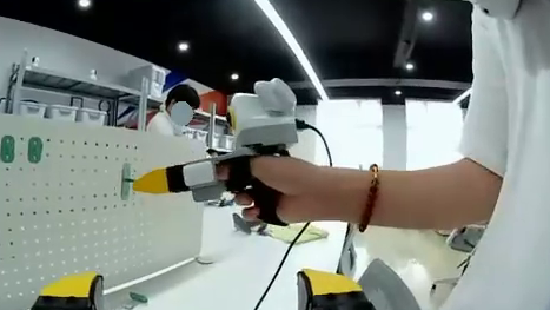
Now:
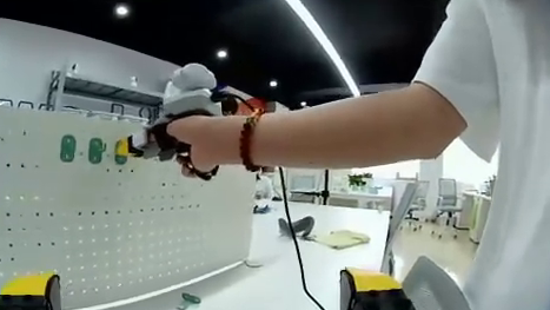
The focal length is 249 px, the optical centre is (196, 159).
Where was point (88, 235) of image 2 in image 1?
[33, 235]
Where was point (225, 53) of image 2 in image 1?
[186, 46]
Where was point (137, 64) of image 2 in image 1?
[97, 56]
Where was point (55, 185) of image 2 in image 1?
out of view
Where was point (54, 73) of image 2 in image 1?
[15, 66]
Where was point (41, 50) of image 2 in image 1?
[3, 42]
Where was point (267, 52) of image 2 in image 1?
[230, 46]
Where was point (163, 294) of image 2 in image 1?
[111, 293]
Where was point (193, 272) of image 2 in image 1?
[142, 271]
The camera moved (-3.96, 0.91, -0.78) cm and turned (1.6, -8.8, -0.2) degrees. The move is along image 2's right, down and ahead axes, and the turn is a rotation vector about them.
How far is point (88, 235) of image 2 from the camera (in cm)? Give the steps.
In image 1: (33, 235)
Lens distortion: too large to triangulate
Depth by eye ≈ 40.2 cm
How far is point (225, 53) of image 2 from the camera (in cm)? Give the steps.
In image 1: (186, 46)
Lens distortion: too large to triangulate
Depth by eye ≈ 383.4 cm
